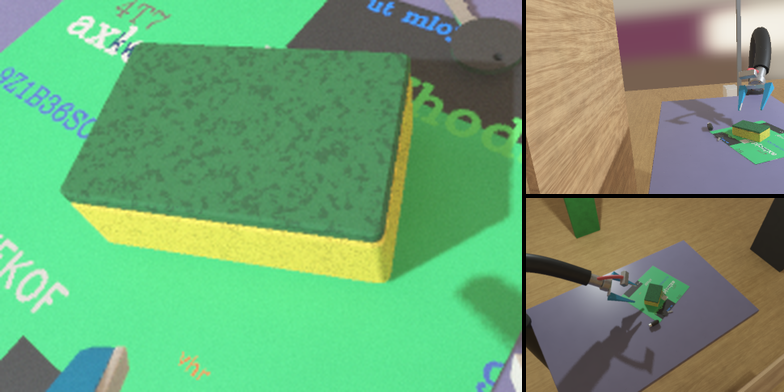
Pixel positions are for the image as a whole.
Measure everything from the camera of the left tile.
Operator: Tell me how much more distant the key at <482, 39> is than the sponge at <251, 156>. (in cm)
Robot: 4.2 centimetres.
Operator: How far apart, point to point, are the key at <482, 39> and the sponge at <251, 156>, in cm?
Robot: roughly 10.8 centimetres
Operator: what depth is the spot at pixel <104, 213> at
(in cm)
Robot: That's 18.3 centimetres.
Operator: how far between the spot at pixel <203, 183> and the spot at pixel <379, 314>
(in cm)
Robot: Estimated: 6.4 centimetres.
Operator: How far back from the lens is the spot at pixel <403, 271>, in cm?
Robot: 17.7 centimetres or so.
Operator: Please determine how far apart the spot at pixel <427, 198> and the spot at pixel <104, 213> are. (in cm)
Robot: Close to 10.2 centimetres.
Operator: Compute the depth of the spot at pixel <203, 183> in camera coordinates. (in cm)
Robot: I'd say 16.8 centimetres.
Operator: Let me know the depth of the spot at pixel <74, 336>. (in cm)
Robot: Depth: 19.4 centimetres.
